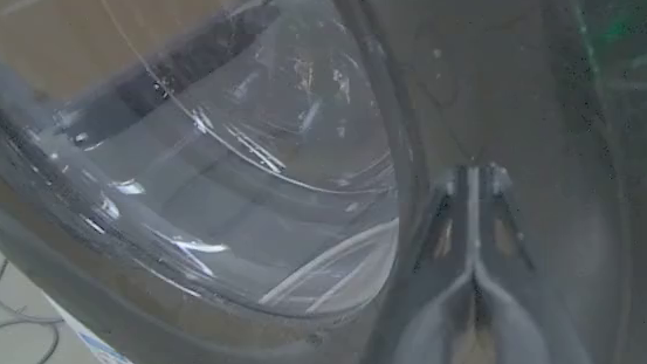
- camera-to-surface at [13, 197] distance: 415 mm.
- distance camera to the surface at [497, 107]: 129 mm.
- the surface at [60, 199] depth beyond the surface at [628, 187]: 294 mm.
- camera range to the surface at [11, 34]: 361 mm.
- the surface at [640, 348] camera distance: 144 mm.
